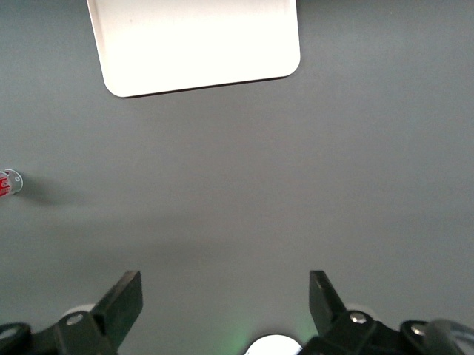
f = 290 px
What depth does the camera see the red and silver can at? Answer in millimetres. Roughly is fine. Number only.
567
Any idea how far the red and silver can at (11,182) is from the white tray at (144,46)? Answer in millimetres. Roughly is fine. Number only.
380
